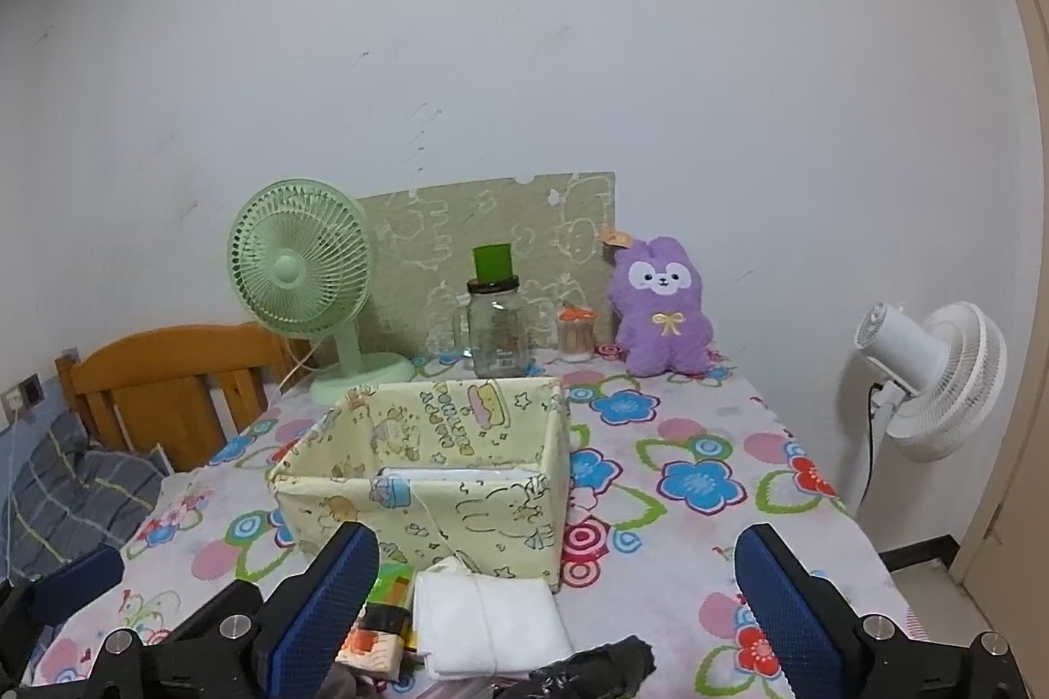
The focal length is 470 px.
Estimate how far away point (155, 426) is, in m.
0.808
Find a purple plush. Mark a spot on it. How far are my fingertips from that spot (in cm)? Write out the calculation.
Where the fingertips would meet: at (559, 527), depth ≈ 12.9 cm
Purple plush: at (654, 284), depth ≈ 62.2 cm
Ahead = object depth − fingertip depth = 62.2 − 12.9 = 49.3 cm
Right of the fingertips ≈ 13.5 cm
Down from the fingertips ≈ -19.4 cm
Straight-line distance = √(ahead² + right² + down²) = √(49.3² + 13.5² + (-19.4)²) = 54.7 cm
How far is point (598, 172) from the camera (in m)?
0.651
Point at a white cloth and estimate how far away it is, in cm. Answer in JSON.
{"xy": [477, 627], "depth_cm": 22.6}
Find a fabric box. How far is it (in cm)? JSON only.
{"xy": [502, 521], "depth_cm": 26.8}
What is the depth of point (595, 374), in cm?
64.3
